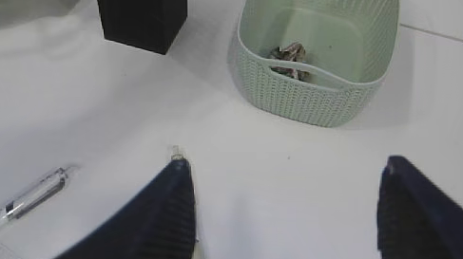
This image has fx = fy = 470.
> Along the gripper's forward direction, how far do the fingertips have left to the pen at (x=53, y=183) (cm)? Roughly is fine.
23
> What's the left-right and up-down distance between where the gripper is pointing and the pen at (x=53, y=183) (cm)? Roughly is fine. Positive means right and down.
[-19, 18]
